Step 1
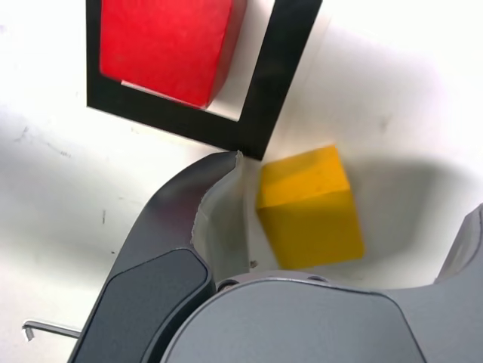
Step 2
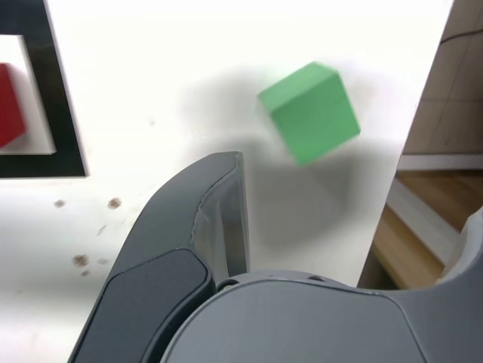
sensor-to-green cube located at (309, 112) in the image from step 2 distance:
15.5 cm
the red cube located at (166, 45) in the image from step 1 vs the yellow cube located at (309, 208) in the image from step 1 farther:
The yellow cube
